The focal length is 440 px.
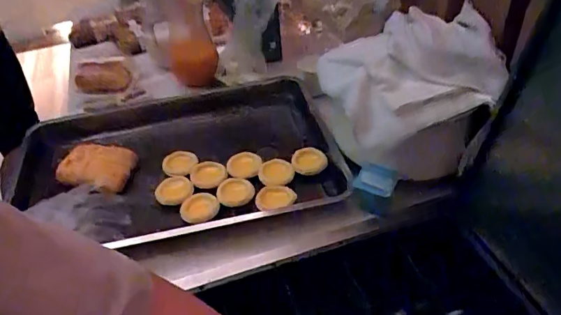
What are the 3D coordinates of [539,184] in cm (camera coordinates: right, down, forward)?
(39.9, 4.1, 68.5)

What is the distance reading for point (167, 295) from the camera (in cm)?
37.0

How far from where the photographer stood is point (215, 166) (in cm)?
86.5

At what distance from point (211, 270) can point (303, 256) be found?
0.474 ft

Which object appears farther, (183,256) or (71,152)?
(71,152)

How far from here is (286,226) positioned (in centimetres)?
74.4

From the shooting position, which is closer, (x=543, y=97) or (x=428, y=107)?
(x=543, y=97)

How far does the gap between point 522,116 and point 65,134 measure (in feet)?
2.800

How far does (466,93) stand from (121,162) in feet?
2.113

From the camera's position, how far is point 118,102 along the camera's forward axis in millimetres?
1146

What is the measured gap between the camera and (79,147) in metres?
0.892

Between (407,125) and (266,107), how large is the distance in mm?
411

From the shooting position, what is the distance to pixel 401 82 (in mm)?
773

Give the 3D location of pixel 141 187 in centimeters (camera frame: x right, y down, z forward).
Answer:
(-26.9, 5.8, 86.3)

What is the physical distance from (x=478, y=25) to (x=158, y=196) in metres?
0.639

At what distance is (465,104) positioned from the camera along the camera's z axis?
0.718m

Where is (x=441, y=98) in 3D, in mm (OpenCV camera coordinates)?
(261, -96, 722)

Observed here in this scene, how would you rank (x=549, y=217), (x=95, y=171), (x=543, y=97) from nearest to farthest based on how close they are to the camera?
1. (x=543, y=97)
2. (x=549, y=217)
3. (x=95, y=171)

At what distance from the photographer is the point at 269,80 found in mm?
1114

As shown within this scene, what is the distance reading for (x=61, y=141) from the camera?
94.5 cm

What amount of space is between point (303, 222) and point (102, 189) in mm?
402

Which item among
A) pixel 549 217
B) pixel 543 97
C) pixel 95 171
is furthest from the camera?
pixel 95 171

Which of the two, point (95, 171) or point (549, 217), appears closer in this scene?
point (549, 217)
